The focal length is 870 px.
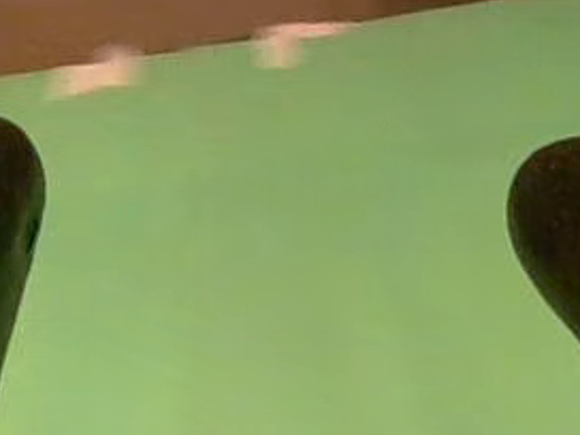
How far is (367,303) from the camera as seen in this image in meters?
0.375

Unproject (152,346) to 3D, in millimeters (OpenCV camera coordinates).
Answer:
(-58, 53, 367)

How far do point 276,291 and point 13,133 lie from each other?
293mm

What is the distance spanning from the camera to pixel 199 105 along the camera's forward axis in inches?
19.09

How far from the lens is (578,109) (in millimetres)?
455

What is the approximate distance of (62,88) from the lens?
1.674 feet

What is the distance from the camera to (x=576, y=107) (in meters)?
0.457

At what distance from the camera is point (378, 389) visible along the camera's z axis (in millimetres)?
346

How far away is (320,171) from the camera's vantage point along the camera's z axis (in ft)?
1.431

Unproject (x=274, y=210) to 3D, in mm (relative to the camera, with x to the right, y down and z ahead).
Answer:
(-8, -4, 419)

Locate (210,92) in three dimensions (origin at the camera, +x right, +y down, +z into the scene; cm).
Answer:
(-4.6, -7.2, 49.3)

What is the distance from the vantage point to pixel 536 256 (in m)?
0.101

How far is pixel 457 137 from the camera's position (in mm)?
446
